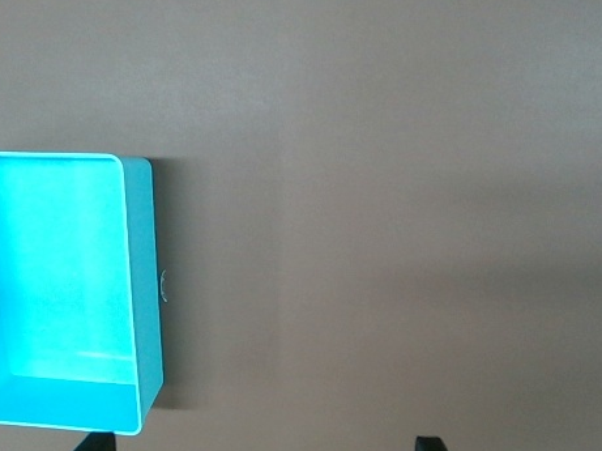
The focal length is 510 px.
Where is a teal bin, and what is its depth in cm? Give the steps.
Pixel: (37, 241)
Edge pixels: (28, 153), (41, 427)
Size in the image = √((41 - 28)² + (427 - 153)²) = 274 px
True size ≈ 33.2 cm
Depth = focal length · true size / size in the image = 510 · 33.2 / 274 = 61.8 cm
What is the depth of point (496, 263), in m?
0.596
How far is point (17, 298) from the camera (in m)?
0.668
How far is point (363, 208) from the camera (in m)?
0.594
